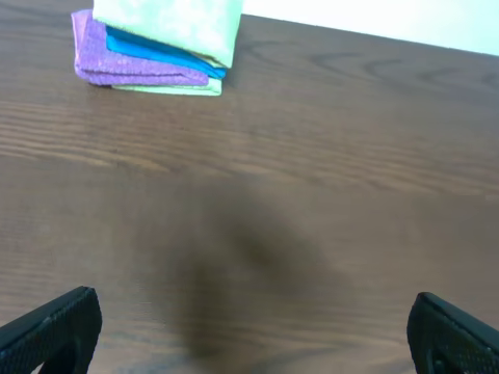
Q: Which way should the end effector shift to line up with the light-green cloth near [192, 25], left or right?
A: left
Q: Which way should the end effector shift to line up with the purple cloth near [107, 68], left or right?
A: left
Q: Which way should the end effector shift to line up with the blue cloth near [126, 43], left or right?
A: left
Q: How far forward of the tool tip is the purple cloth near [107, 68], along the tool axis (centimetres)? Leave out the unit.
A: 32.9
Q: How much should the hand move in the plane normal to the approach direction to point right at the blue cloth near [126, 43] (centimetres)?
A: left 14.2 / up 5.2
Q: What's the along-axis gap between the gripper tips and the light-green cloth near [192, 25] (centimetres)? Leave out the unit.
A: 34.1
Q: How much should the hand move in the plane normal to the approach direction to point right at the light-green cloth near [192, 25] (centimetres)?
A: left 6.5 / up 7.0
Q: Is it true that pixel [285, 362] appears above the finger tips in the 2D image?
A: no
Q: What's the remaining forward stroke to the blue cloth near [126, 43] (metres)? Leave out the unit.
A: 0.342
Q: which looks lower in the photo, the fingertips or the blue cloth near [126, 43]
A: the fingertips
